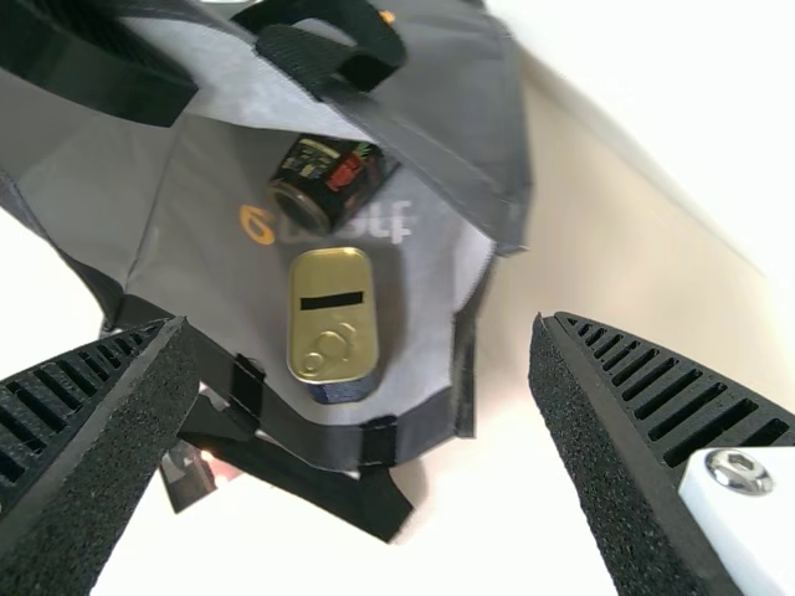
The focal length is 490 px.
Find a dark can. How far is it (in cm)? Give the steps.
Pixel: (327, 176)
Endpoints: (292, 148), (362, 205)
Span in pixels = √((362 − 292)² + (205 − 148)²) = 90 px
Actual span ≈ 6.8 cm
Depth = focal length × actual span / span in pixels = 490 × 6.8 / 90 = 37.0 cm
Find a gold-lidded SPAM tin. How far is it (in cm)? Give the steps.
Pixel: (332, 344)
Endpoints: (290, 324), (375, 324)
Span in pixels = 375 − 290 = 85 px
Actual span ≈ 5.6 cm
Depth = focal length × actual span / span in pixels = 490 × 5.6 / 85 = 32.3 cm
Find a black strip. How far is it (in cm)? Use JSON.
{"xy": [349, 298], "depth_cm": 32.7}
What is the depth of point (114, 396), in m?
0.083
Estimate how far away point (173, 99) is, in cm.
18.8
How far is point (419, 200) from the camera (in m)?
0.411
